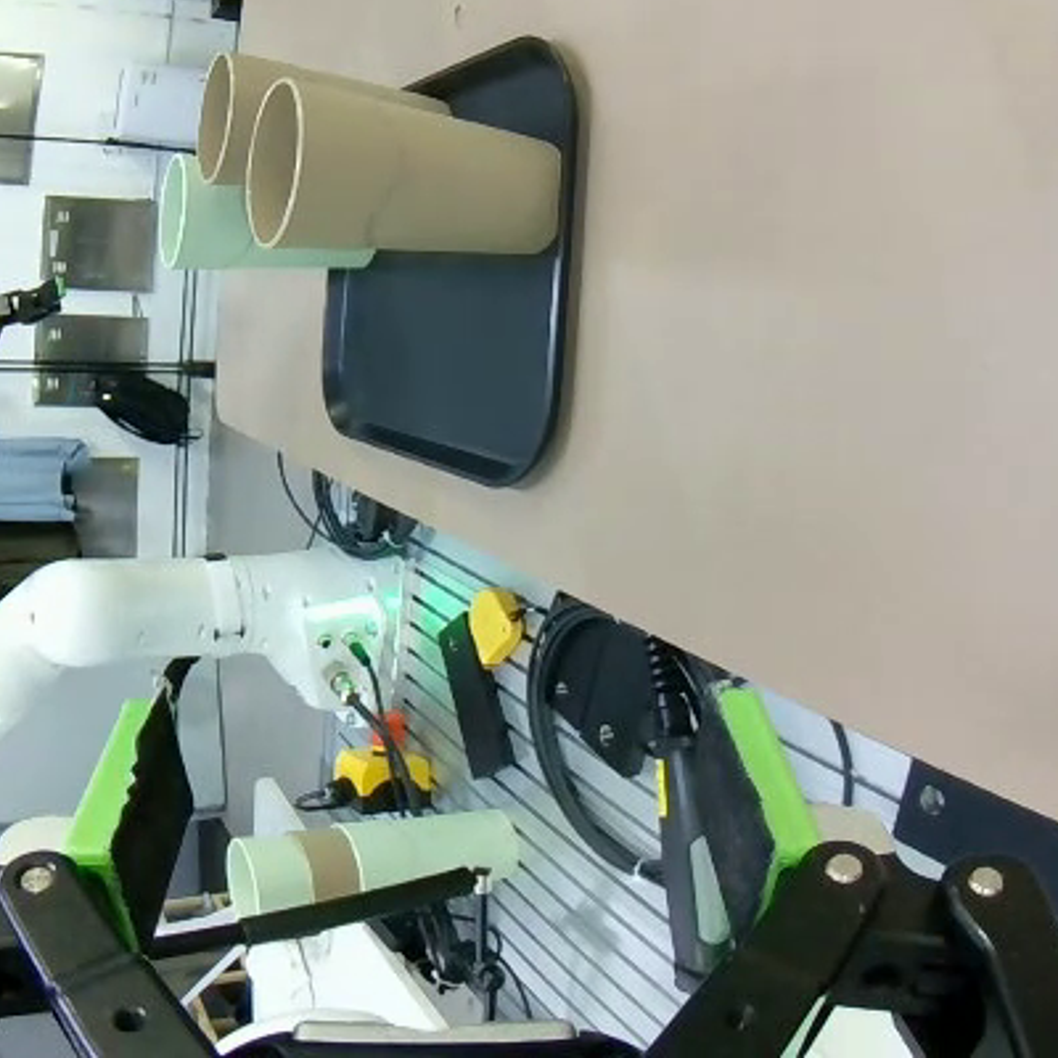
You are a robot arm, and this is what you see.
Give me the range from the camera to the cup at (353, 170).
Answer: Somewhere near 17.3 inches.
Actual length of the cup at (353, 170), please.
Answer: It measures roughly 6.6 inches.
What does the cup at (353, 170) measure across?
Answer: Something like 2.9 inches.
